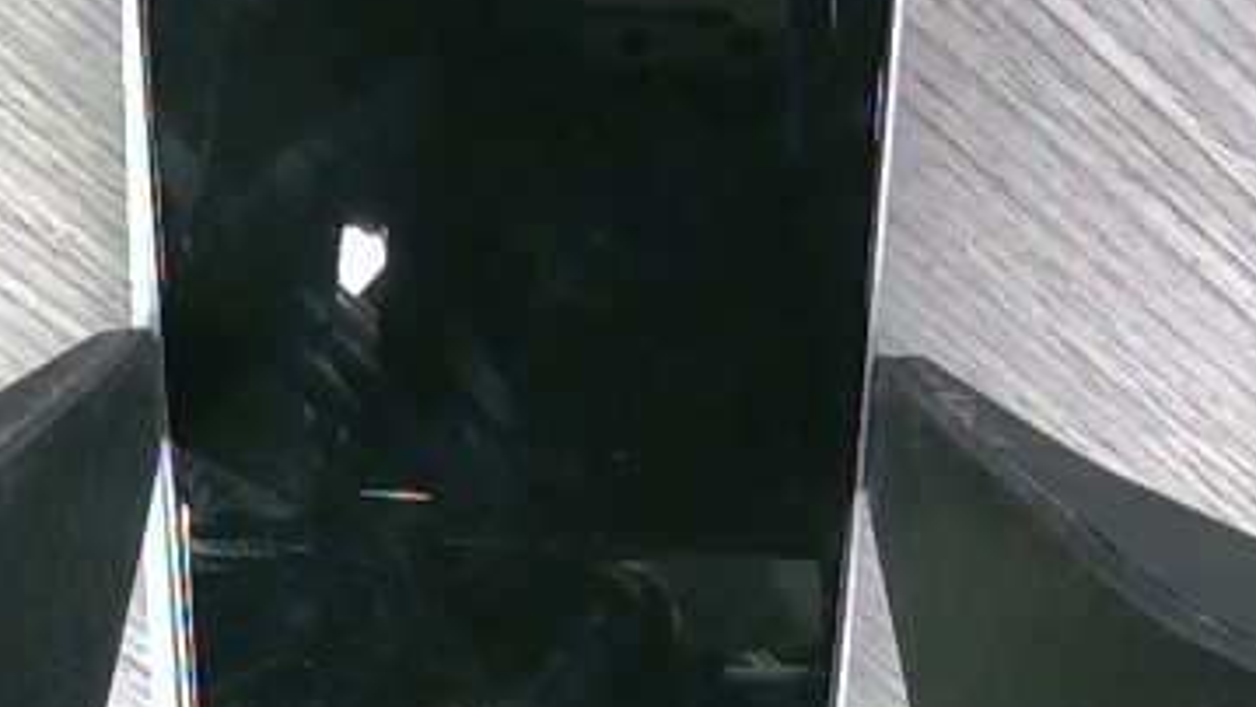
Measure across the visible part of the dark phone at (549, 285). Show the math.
Real span ≈ 7.4 cm
Edge pixels: (159, 285), (869, 285)
Span in pixels = 869 − 159 = 710 px
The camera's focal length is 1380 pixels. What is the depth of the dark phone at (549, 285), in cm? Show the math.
Depth = focal length × real span ÷ span in pixels = 1380 × 7.4 ÷ 710 = 14.4 cm
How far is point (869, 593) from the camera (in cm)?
17.5
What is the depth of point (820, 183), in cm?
13.9
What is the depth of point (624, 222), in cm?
14.0
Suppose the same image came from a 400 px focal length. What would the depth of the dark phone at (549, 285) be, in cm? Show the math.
Depth = focal length × real span ÷ span in pixels = 400 × 7.4 ÷ 710 = 4.2 cm
